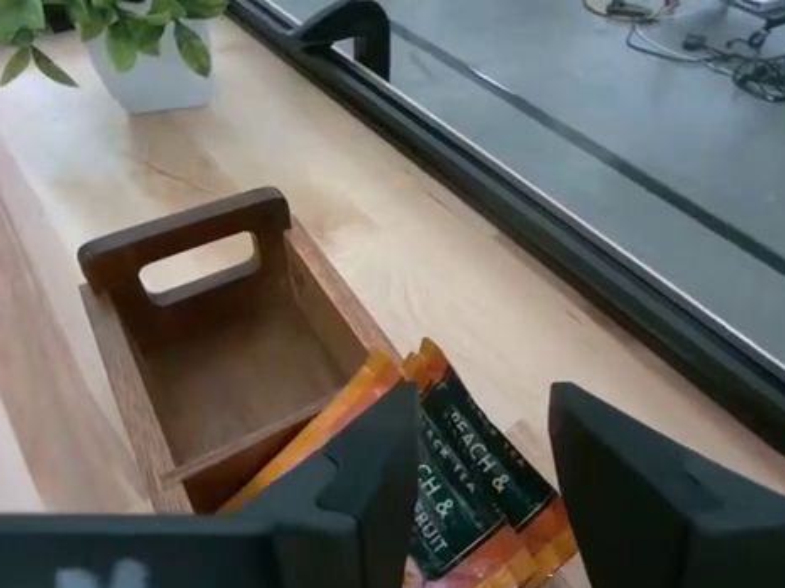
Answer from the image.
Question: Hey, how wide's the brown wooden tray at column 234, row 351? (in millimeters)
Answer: 78 mm

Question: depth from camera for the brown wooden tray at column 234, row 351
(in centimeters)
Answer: 22 cm

